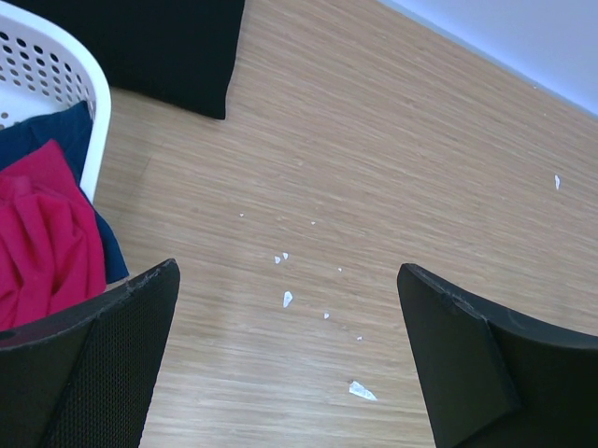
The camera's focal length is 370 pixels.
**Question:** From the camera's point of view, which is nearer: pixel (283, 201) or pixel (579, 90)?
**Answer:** pixel (283, 201)

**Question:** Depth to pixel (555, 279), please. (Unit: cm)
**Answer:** 54.5

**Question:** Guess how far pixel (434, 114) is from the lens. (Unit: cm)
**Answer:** 53.8

